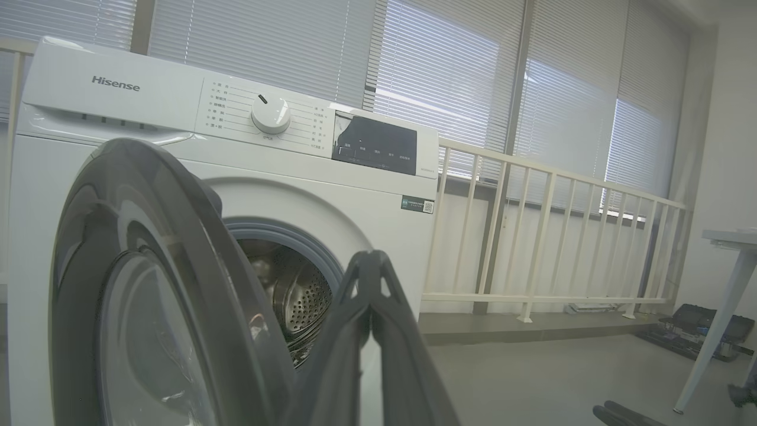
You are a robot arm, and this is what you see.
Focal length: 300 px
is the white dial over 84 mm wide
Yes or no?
No.

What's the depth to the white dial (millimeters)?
406 mm.

